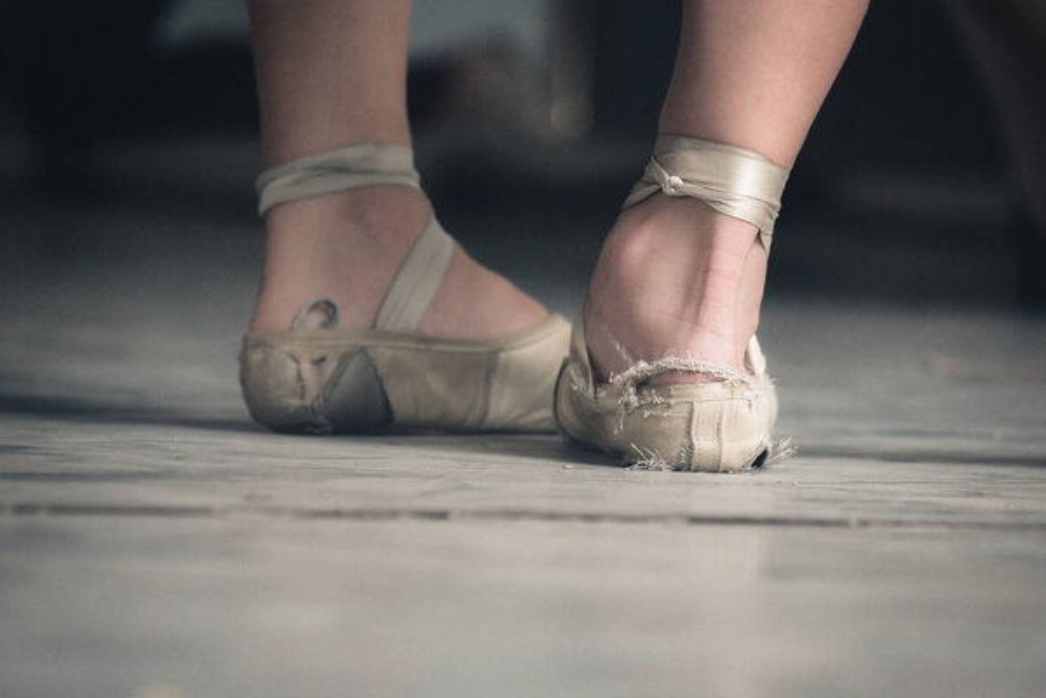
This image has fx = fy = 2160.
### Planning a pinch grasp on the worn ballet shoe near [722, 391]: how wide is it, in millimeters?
91 millimeters wide.

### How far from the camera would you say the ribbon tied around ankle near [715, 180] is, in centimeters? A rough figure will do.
I'd estimate 104 centimeters.

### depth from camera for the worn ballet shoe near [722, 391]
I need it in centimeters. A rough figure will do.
Estimated at 102 centimeters.

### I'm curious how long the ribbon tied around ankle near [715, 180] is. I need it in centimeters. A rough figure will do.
Probably 7 centimeters.

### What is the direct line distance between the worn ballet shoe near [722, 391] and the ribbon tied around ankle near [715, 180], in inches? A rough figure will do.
That's roughly 4 inches.

